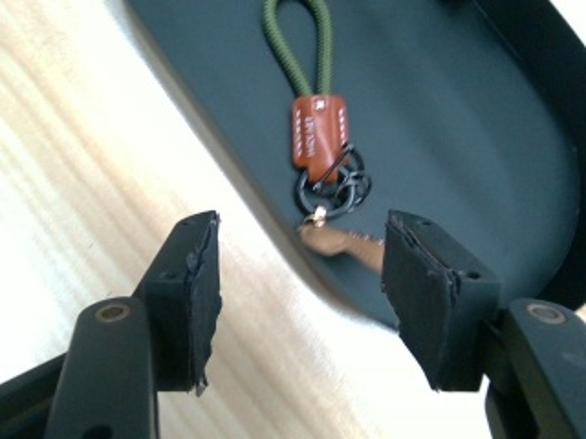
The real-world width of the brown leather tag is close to 2.5cm.
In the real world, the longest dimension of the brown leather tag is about 4.1cm.
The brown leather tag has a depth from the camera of 19.0cm.
